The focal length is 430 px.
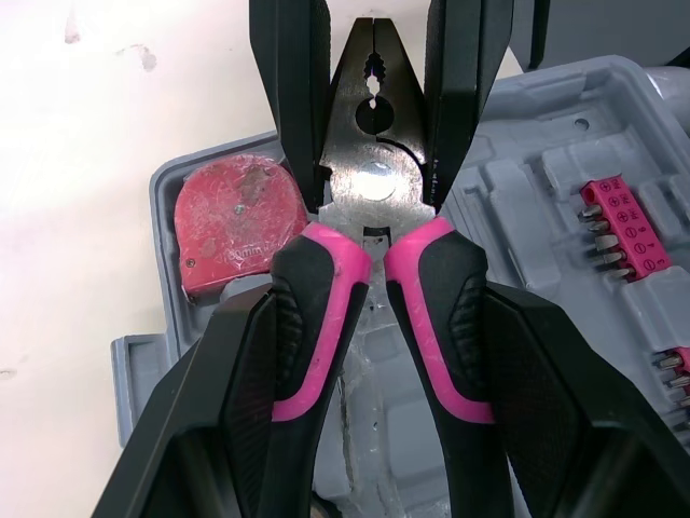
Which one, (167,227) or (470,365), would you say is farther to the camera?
(167,227)

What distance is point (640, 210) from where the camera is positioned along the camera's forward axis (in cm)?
18.3

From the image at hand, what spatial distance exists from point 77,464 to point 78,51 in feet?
0.768

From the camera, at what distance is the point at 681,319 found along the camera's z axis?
165 mm

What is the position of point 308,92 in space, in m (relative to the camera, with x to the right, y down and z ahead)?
(-0.007, -0.035, 0.088)

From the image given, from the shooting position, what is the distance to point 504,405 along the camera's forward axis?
7.7cm

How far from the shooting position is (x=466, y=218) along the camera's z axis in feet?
0.617

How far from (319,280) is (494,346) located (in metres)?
0.038

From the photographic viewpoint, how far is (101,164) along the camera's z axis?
22.7 centimetres

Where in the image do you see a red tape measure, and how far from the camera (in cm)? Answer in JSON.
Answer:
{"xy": [233, 222], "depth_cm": 18.7}

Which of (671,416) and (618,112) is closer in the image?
(671,416)

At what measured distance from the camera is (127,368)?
0.154 m

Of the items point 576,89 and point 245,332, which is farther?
point 576,89

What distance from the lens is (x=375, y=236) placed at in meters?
0.102

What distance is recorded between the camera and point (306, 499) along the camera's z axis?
8.6 cm

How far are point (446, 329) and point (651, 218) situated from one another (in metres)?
0.156

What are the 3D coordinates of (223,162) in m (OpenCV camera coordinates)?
(-0.054, -0.045, 0.194)

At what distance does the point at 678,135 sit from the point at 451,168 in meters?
0.172
